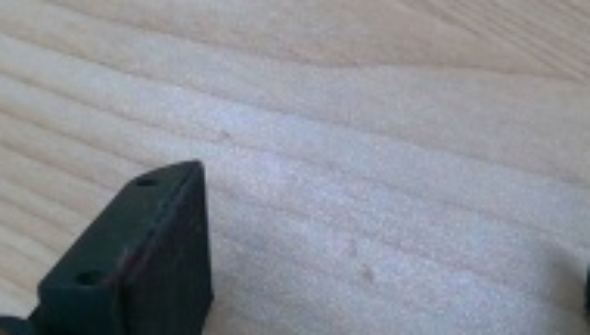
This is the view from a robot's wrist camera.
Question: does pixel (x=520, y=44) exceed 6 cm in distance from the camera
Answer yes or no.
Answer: yes

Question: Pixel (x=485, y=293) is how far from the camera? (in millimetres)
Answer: Maybe 112 mm.

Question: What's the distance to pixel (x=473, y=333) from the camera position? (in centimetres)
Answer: It's about 10.9 cm away.

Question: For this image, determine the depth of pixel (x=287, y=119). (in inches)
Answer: Looks like 5.2 in.

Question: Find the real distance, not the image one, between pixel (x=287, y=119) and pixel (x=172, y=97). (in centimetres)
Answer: It comes to 2.3 cm.

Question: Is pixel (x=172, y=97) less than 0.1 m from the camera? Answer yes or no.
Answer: no

